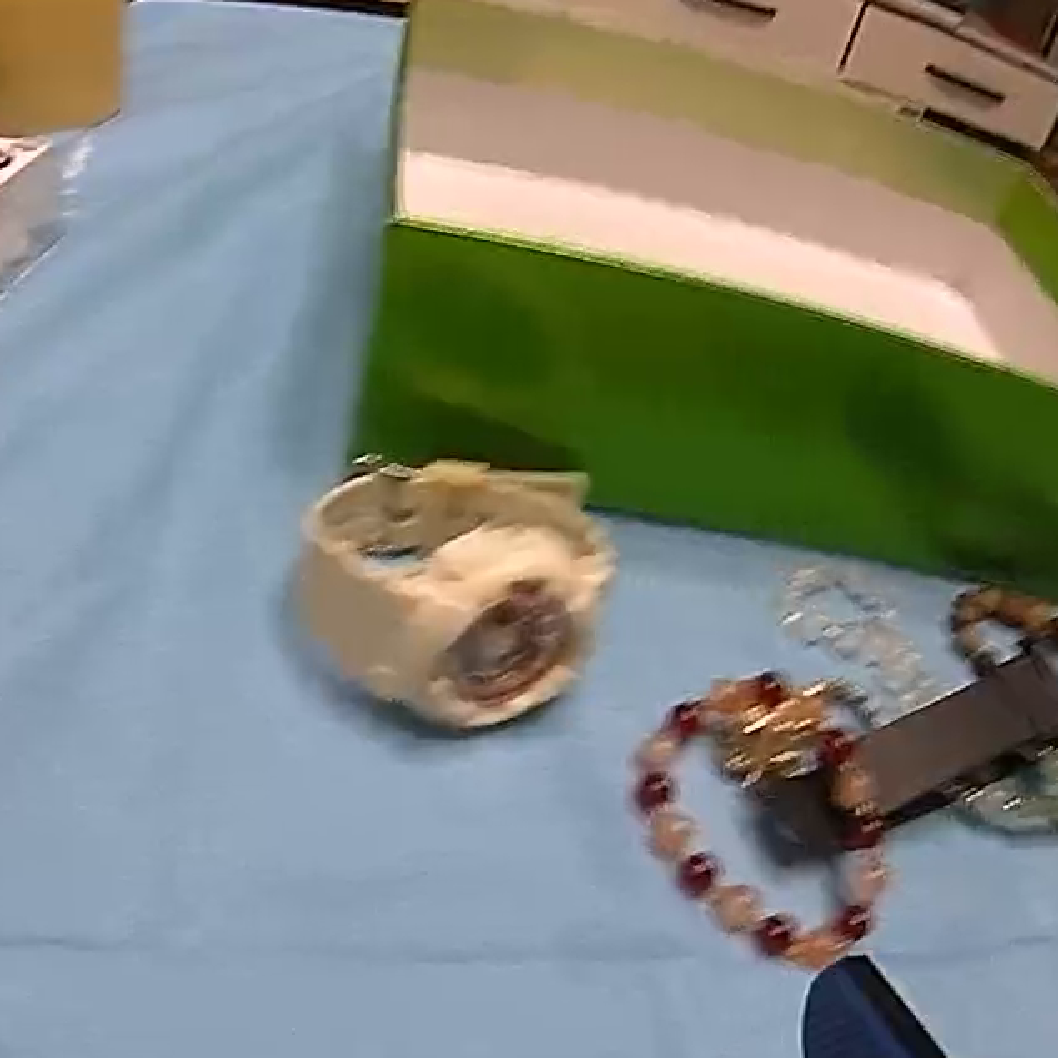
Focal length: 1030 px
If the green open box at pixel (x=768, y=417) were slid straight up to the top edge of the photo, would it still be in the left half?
No
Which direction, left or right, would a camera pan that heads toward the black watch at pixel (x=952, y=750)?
Right
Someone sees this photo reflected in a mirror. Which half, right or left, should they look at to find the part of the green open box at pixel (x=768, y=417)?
Left
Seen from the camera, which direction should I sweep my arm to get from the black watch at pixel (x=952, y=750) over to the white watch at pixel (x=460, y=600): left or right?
Left
